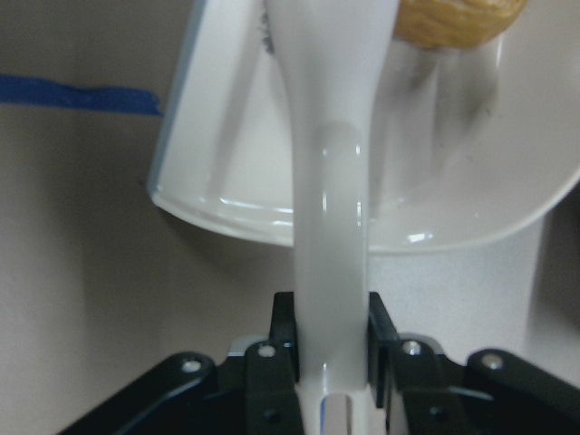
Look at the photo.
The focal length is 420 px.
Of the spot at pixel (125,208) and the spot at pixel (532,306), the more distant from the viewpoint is the spot at pixel (532,306).
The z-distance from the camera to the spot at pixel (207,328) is 19.0 cm.
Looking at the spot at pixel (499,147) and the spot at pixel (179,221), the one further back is the spot at pixel (499,147).
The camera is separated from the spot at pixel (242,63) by 17.7 cm.
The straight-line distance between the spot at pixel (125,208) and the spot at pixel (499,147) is 18.0 cm.
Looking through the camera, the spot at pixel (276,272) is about 20.0 cm away.
